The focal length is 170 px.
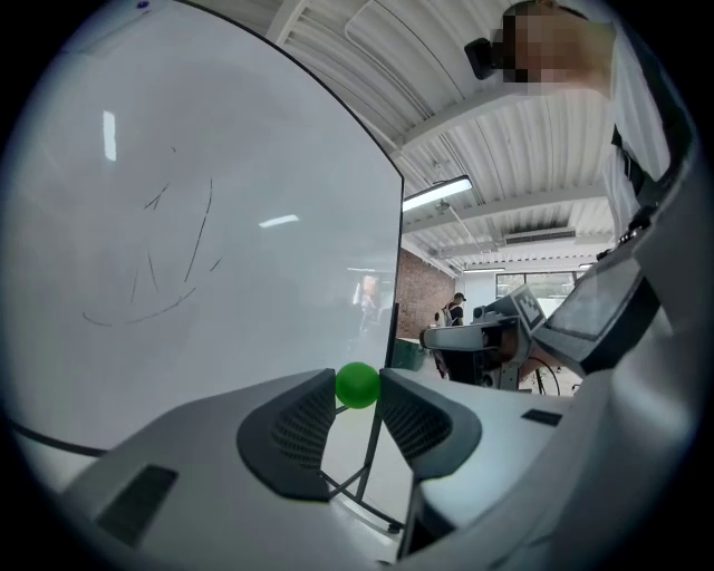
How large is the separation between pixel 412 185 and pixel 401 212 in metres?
2.331

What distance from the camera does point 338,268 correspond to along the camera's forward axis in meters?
0.418

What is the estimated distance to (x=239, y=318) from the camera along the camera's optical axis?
0.782 ft

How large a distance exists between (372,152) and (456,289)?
6.290 metres

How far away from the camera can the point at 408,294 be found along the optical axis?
4216 mm

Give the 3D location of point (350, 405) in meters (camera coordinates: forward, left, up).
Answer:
(0.100, 0.005, -0.083)

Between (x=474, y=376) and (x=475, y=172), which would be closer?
(x=474, y=376)

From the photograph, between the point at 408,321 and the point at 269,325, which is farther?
the point at 408,321

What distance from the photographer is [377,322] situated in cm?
56.2

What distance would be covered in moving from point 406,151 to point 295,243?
2.070 metres

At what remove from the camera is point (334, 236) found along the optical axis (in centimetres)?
40.3

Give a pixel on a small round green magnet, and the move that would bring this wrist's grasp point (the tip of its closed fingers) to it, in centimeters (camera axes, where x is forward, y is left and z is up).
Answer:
[357,385], offset (-0.8, 0.8, -1.5)

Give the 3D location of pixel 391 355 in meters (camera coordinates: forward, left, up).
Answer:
(0.642, -0.135, -0.292)

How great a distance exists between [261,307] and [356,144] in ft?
1.832

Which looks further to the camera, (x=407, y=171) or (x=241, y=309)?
(x=407, y=171)

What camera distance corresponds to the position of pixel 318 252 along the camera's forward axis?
36.8 cm

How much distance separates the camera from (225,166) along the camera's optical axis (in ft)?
0.666

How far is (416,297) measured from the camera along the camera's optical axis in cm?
443.8
